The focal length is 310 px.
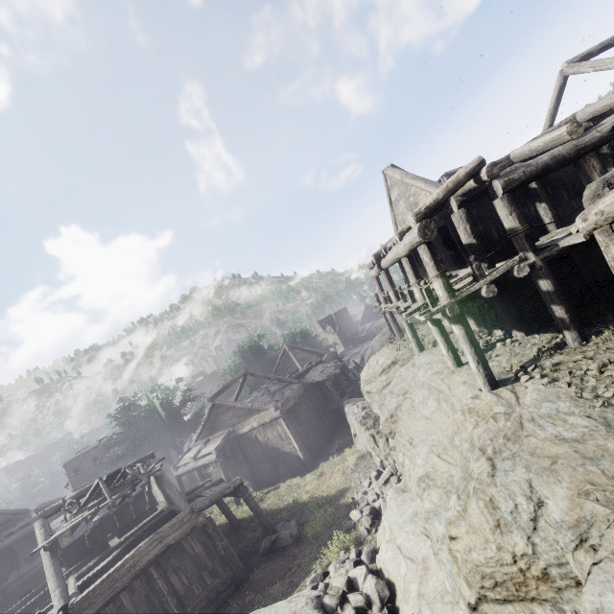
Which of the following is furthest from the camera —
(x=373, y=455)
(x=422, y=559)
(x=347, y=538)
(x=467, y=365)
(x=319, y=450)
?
(x=319, y=450)

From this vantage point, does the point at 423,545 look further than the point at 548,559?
Yes

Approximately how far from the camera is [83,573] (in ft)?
45.3

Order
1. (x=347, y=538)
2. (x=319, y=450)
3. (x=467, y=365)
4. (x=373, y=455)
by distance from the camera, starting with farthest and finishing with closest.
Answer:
1. (x=319, y=450)
2. (x=373, y=455)
3. (x=347, y=538)
4. (x=467, y=365)

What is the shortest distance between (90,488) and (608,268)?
23.5m

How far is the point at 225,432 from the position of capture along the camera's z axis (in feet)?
76.3

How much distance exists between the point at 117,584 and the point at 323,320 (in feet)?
203

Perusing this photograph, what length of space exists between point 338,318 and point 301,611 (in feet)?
194

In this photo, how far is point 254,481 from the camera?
899 inches

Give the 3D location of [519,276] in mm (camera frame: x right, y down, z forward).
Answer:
(5524, -786, 7980)

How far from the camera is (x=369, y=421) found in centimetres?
1697

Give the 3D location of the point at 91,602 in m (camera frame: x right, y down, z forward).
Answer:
(-7.50, 10.27, 10.69)

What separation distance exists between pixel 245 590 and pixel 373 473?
718 cm

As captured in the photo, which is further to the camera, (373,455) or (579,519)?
(373,455)

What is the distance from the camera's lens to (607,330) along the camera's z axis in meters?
7.68

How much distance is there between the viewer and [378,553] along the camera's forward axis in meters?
10.3

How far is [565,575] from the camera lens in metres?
4.16

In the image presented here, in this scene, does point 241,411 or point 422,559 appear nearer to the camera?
point 422,559

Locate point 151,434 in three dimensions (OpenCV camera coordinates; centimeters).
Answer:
(-1671, 1363, 3291)

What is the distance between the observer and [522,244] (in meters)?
8.08

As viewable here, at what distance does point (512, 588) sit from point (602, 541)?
174 cm

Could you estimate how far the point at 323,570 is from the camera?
11.4 metres

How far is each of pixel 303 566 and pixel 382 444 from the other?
6.06 meters
